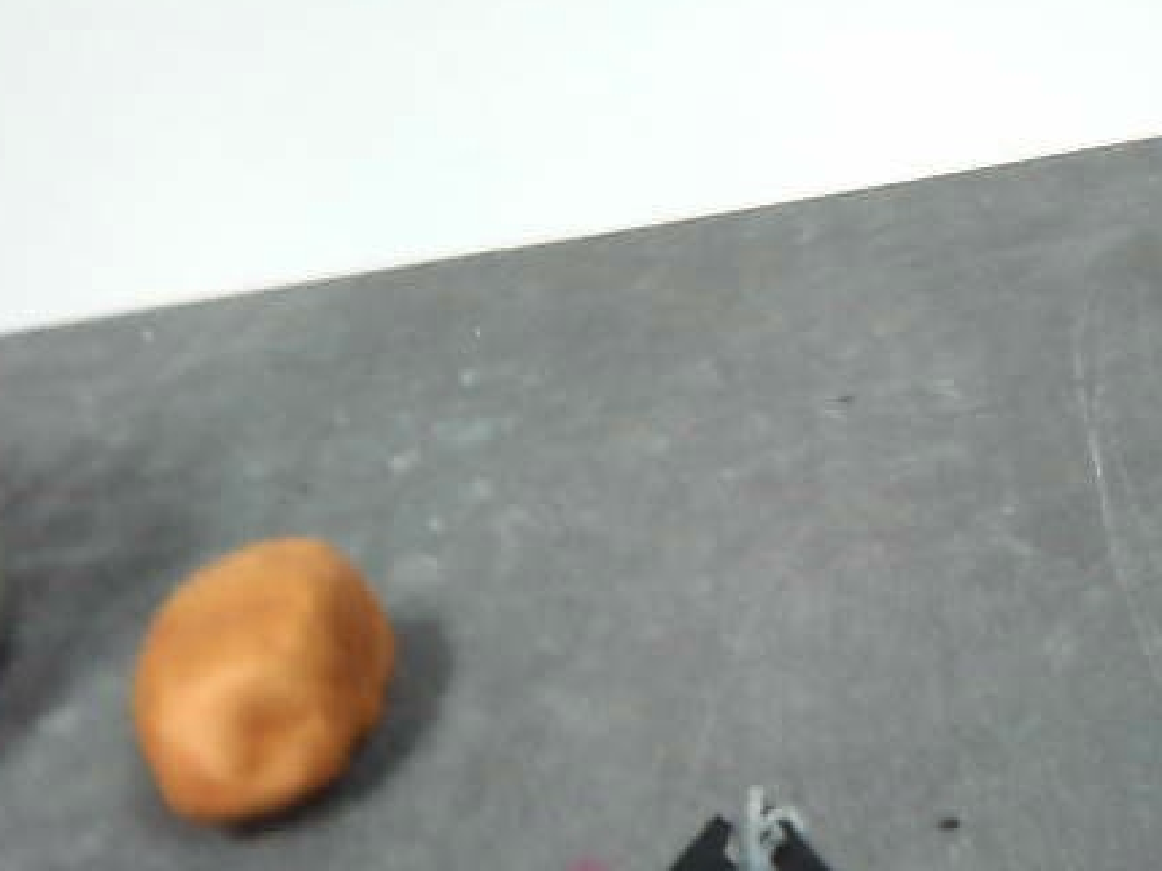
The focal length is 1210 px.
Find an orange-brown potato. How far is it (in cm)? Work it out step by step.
Location: (262, 672)
Endpoints: (137, 732), (390, 624)
Size in the image = √((390 - 137)² + (732 - 624)²) = 275 px
Physical size ≈ 7.5 cm
Distance from the camera = focal length · physical size / size in the image = 1210 · 7.5 / 275 = 33.0 cm
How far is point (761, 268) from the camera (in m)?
0.637
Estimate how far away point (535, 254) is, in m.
0.712
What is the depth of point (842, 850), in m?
0.290
